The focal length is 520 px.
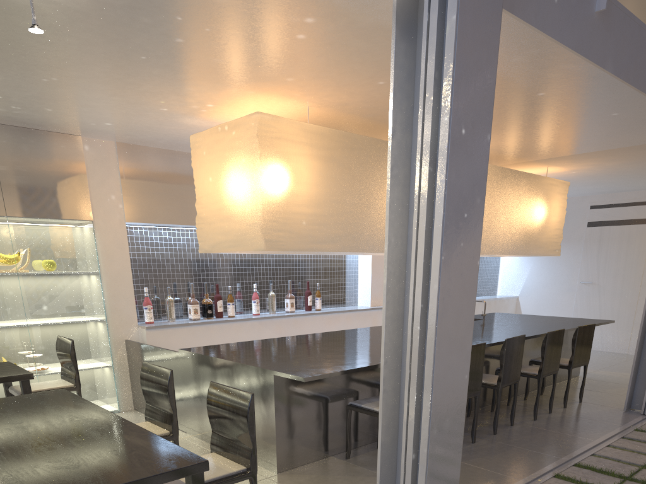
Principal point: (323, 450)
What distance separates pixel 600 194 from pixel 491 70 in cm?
385

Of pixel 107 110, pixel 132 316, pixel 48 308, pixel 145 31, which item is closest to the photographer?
pixel 145 31

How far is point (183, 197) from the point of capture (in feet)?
8.49

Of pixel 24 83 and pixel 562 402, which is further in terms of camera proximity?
pixel 562 402

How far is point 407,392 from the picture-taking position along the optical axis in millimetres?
1238

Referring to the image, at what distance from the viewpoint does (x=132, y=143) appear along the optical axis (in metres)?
2.36

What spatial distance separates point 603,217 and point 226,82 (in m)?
3.72

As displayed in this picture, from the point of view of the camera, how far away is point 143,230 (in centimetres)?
262

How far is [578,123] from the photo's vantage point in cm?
205

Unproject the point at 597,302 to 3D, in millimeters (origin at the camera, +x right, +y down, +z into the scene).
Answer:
(2299, -1240, 4354)

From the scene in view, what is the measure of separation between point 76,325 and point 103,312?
14cm

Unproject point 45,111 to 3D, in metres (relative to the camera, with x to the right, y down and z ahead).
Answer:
(-1.00, -1.22, 1.87)

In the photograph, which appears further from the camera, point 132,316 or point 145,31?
point 132,316

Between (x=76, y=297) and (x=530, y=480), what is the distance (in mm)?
2084

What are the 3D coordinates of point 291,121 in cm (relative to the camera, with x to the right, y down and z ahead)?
(-11, -111, 175)

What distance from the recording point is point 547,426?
2.37m

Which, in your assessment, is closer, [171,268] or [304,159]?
[304,159]

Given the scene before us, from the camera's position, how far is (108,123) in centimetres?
203

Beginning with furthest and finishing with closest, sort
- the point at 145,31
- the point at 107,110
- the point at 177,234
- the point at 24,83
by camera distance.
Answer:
the point at 177,234
the point at 107,110
the point at 24,83
the point at 145,31

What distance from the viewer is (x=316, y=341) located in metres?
2.37

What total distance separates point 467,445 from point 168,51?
5.33ft

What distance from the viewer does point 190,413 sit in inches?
87.7

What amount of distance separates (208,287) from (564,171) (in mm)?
2230
